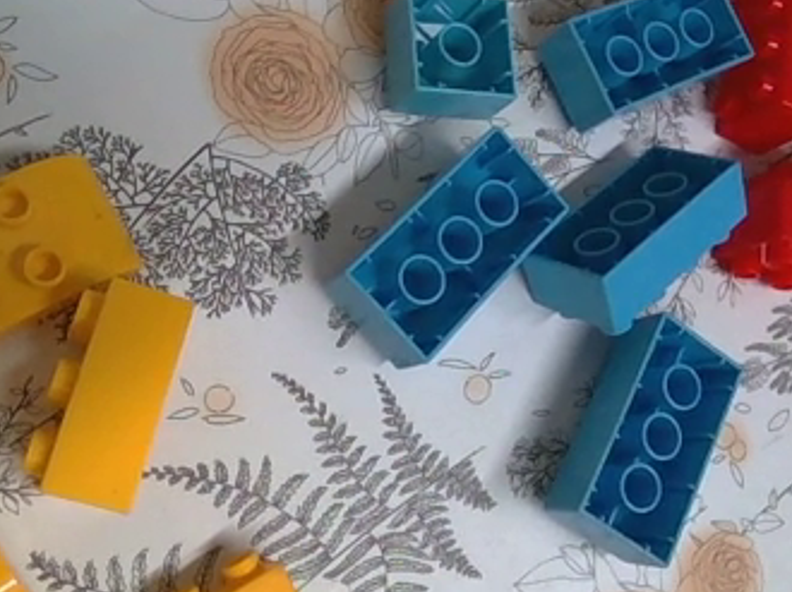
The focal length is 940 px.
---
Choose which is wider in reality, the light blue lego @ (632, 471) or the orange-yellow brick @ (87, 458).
The light blue lego
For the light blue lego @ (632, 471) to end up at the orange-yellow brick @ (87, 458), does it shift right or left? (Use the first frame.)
Left
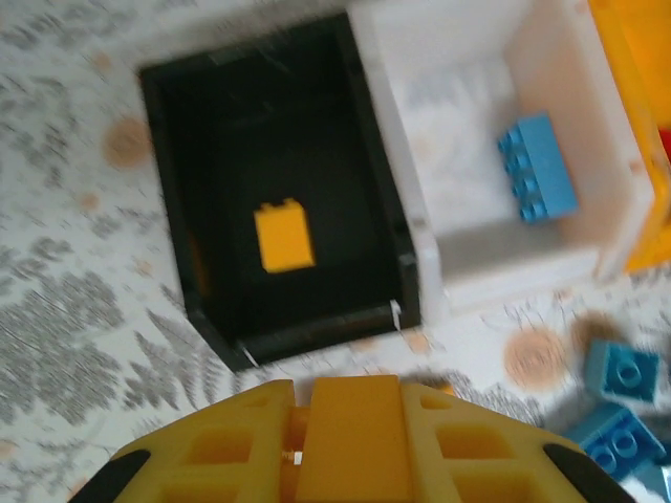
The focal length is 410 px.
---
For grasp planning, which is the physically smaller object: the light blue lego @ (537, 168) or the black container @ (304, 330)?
The light blue lego
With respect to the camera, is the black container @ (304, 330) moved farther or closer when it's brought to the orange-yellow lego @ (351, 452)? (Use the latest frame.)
Closer
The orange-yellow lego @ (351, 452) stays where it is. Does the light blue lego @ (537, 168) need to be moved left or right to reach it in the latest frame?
Left
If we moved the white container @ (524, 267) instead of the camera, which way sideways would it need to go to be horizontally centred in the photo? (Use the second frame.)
Left
